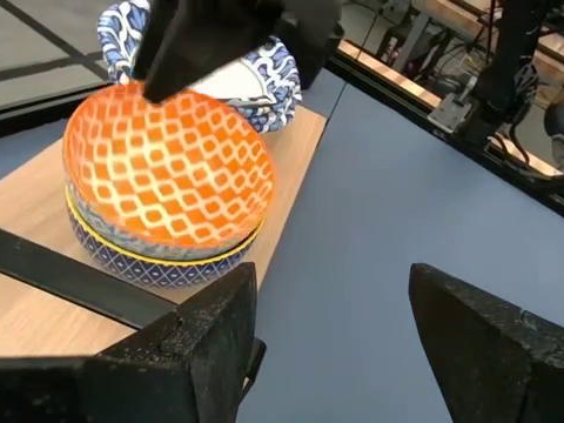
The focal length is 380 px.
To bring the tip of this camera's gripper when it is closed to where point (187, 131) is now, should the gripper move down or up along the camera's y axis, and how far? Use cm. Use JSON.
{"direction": "up", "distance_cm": 6.9}

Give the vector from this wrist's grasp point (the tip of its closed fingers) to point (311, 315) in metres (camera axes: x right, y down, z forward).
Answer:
(0.009, 0.063, 0.193)

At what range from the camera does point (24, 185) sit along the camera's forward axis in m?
0.24

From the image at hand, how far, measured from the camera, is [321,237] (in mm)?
353

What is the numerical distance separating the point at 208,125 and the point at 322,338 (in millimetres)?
179

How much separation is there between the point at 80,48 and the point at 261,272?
1.87 metres

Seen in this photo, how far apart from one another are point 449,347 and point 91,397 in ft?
0.24

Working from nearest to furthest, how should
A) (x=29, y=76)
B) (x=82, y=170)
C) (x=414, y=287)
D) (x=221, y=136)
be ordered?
(x=414, y=287) < (x=82, y=170) < (x=221, y=136) < (x=29, y=76)

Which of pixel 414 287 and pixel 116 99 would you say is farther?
pixel 116 99

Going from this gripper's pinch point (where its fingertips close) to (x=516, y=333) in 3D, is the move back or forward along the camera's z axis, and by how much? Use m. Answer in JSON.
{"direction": "back", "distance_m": 0.045}

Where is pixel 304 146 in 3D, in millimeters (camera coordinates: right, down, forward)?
(21, -60, 349)

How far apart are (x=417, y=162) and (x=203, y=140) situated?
332 millimetres

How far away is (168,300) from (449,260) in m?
0.29

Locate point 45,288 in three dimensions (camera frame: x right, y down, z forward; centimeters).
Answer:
(-12.5, 4.1, 20.4)

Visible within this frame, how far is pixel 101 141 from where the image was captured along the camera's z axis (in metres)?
0.21

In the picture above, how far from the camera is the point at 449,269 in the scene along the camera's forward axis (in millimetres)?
381

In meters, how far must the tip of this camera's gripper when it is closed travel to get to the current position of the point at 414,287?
0.02

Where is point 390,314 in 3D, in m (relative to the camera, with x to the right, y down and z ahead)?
(0.094, 0.089, 0.325)

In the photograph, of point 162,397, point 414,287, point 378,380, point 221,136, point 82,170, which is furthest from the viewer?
point 378,380

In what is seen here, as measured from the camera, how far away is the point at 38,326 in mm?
195

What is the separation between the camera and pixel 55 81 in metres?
1.55

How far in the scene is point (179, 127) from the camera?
23.2 centimetres

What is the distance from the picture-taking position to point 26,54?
1.59m

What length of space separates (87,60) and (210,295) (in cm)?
191.2

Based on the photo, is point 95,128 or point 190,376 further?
point 95,128

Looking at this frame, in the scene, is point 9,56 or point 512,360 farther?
point 9,56

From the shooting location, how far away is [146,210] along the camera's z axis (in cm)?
20.2
